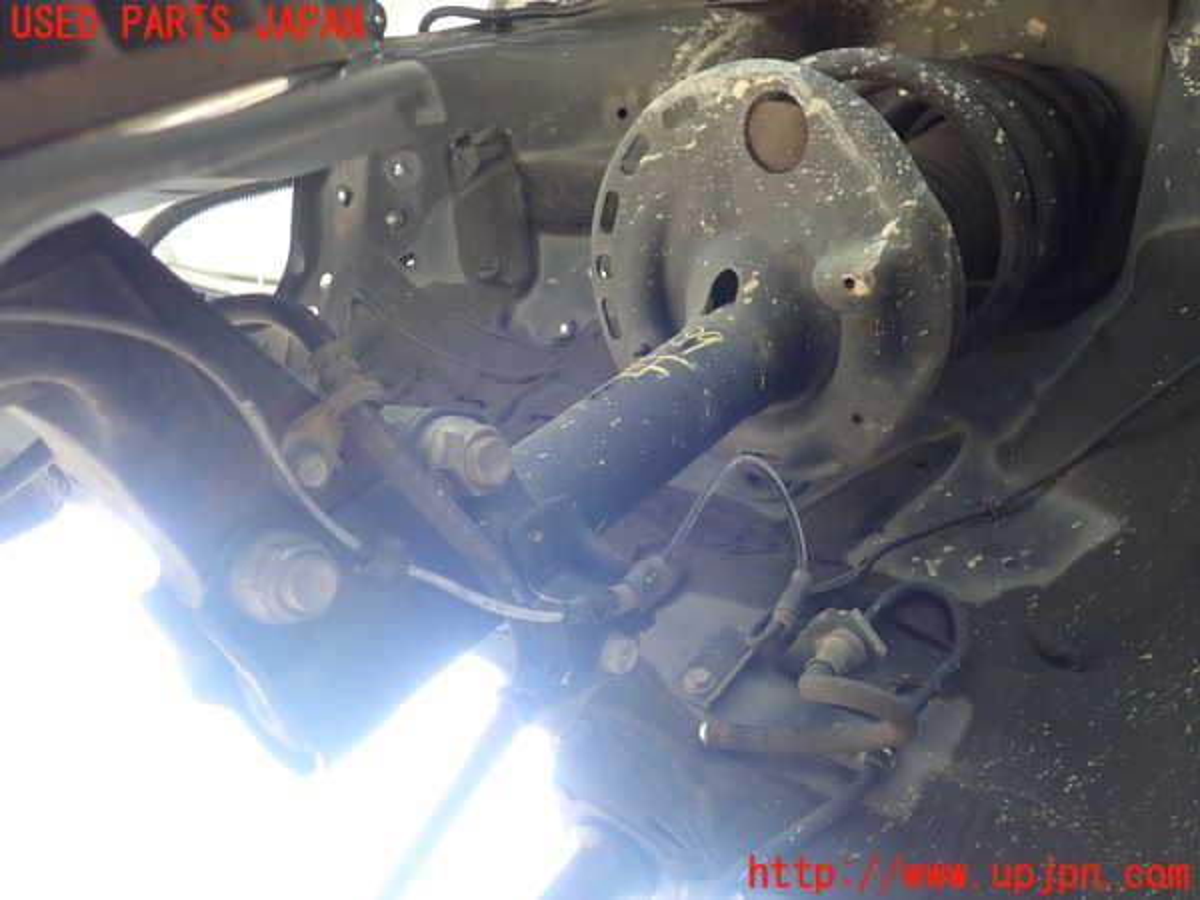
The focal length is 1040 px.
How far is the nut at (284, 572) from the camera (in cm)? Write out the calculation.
Edges: (228, 577), (341, 577)
Physical size ≈ 3.5 cm
Size in pixels = 341 − 228 = 113 px
Depth = focal length × physical size ÷ size in pixels = 1040 × 3.5 ÷ 113 = 32.2 cm
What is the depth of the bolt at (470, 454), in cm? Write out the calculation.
Edges: (422, 424), (509, 477)
Physical size ≈ 3.6 cm
Size in pixels = √((509 − 422)² + (477 − 424)²) = 102 px
Depth = focal length × physical size ÷ size in pixels = 1040 × 3.6 ÷ 102 = 36.7 cm
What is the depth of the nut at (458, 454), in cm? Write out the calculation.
Edges: (421, 423), (509, 478)
Physical size ≈ 3.7 cm
Size in pixels = √((509 − 421)² + (478 − 423)²) = 104 px
Depth = focal length × physical size ÷ size in pixels = 1040 × 3.7 ÷ 104 = 37.0 cm
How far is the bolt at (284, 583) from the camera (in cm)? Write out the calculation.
Edges: (226, 578), (342, 578)
Physical size ≈ 3.5 cm
Size in pixels = 342 − 226 = 116 px
Depth = focal length × physical size ÷ size in pixels = 1040 × 3.5 ÷ 116 = 31.4 cm
